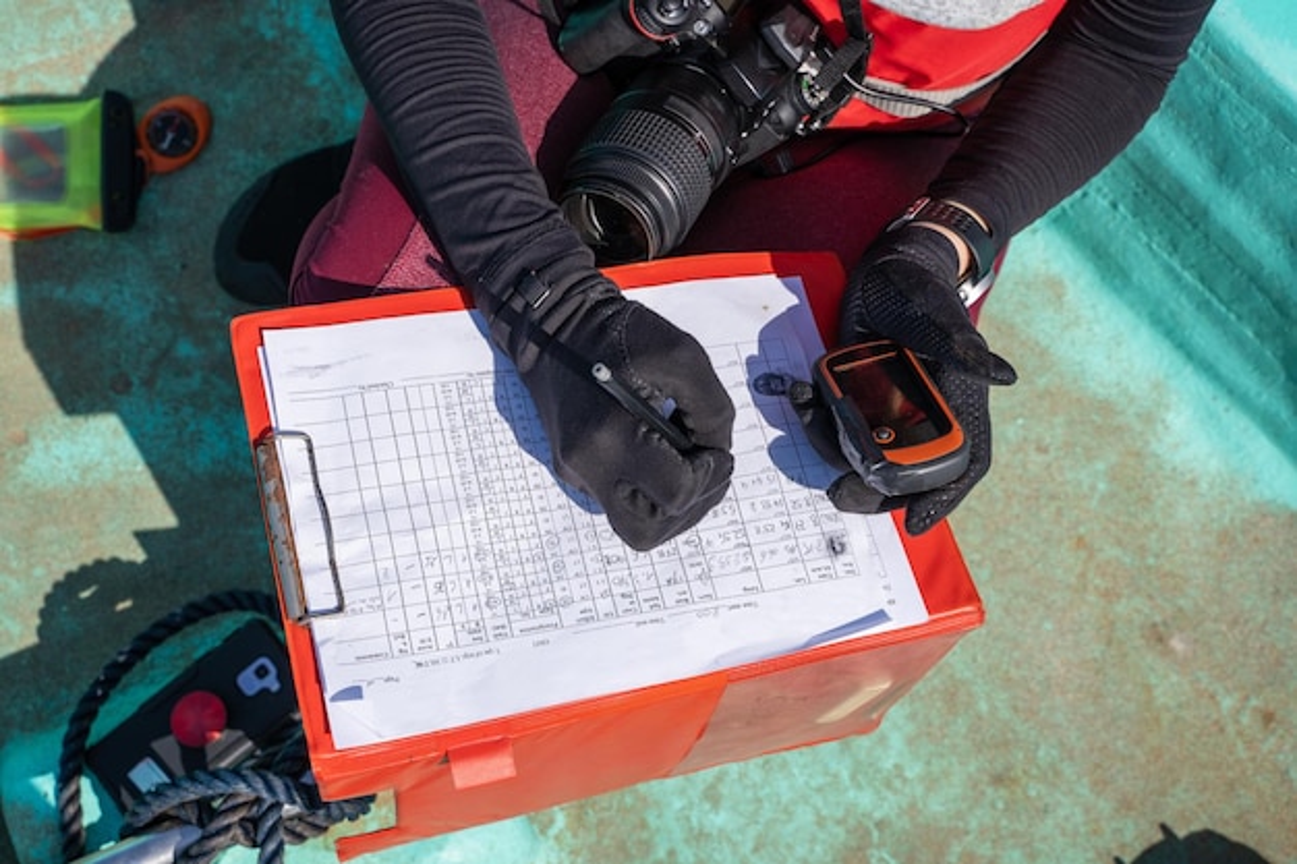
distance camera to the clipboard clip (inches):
33.5
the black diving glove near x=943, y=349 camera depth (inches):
36.0
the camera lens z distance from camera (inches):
36.8
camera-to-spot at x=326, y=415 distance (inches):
34.7
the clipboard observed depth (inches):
34.1
